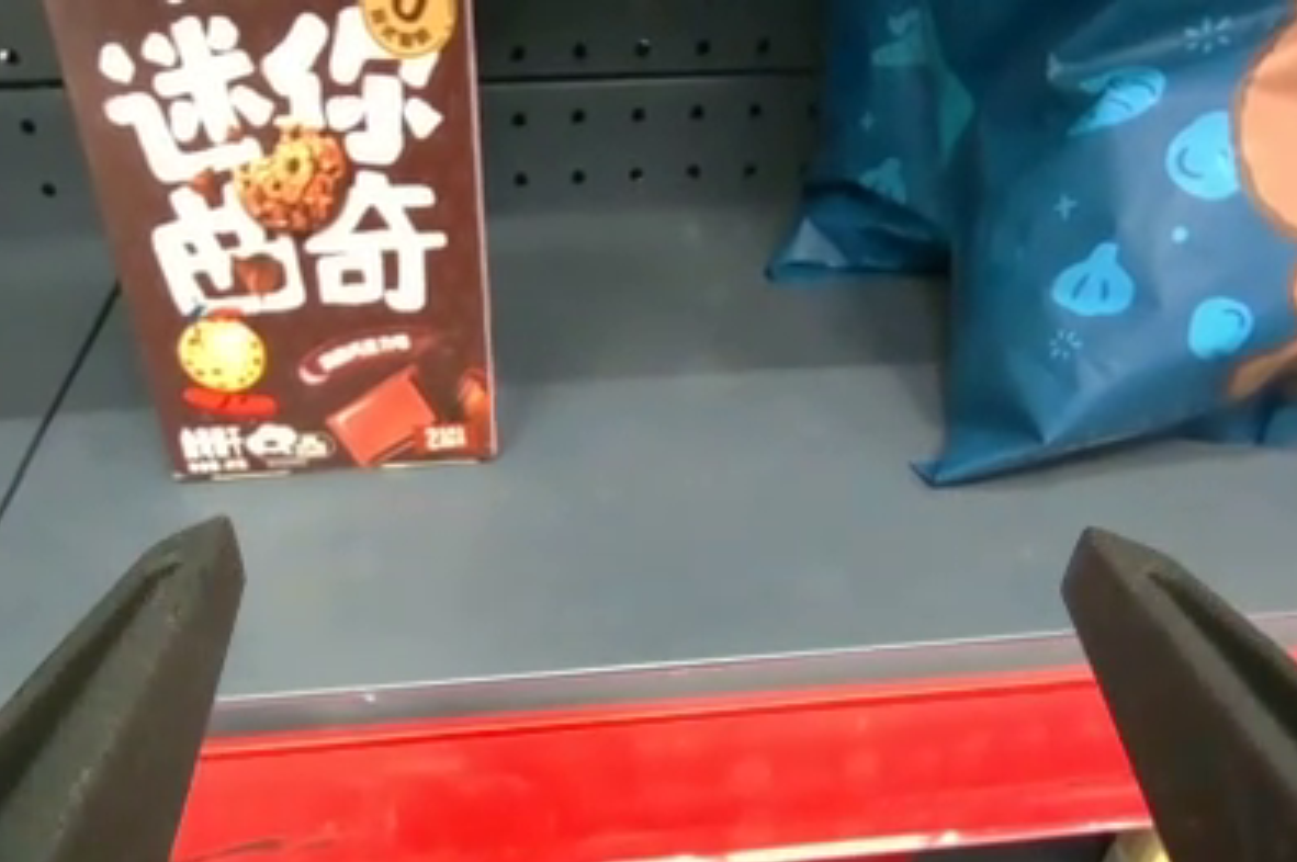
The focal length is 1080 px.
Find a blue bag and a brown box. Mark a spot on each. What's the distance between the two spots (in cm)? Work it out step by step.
Blue bag: pixel (1282, 199), depth ~ 26.7 cm
Brown box: pixel (278, 113), depth ~ 26.1 cm
Gap across the image ~ 24.8 cm
Depth gap = 26.7 - 26.1 = 0.6 cm
Distance = sqrt(gap across the image**2 + depth gap**2) = sqrt(24.8**2 + 0.6**2) = 24.8 cm
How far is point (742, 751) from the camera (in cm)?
24.5
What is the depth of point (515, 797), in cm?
24.2
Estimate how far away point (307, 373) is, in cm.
29.9
